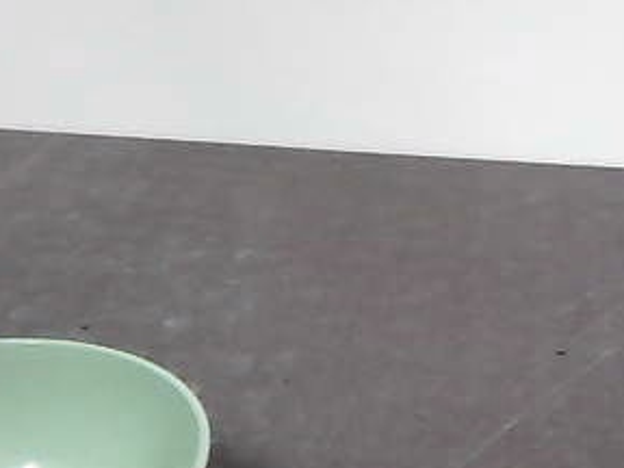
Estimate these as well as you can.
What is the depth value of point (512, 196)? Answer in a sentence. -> The camera is separated from point (512, 196) by 25.9 in.
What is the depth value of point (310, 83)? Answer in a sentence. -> The camera is separated from point (310, 83) by 28.4 in.
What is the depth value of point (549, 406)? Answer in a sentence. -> The camera is separated from point (549, 406) by 16.3 in.
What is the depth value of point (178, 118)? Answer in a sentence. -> The camera is separated from point (178, 118) by 29.4 in.
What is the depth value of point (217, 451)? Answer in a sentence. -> The camera is separated from point (217, 451) by 15.3 in.
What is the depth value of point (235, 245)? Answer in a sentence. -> The camera is separated from point (235, 245) by 22.7 in.
